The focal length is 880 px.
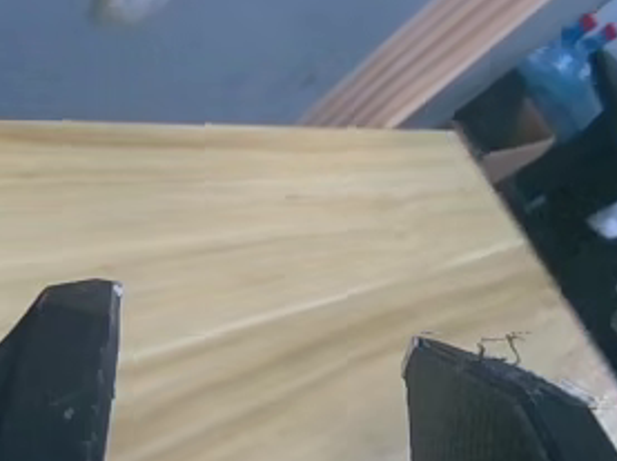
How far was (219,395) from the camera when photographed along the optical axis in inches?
12.79

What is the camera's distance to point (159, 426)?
11.70 inches

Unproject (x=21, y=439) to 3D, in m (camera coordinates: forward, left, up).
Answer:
(0.063, 0.022, -0.016)

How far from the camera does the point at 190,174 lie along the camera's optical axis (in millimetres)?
412

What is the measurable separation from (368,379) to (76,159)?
159 mm

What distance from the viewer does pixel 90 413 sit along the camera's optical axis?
68mm

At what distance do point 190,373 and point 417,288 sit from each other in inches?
6.99

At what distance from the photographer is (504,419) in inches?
3.11

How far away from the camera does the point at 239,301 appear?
0.370 m

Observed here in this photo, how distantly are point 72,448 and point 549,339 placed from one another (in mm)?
488

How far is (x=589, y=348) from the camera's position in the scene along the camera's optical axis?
0.550m

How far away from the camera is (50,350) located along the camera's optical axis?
0.245 ft

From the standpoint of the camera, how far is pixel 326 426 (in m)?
0.350

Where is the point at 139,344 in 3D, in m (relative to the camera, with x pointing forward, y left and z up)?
(0.318, 0.064, -0.043)

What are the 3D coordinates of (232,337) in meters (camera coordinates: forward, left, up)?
(0.352, 0.032, -0.044)
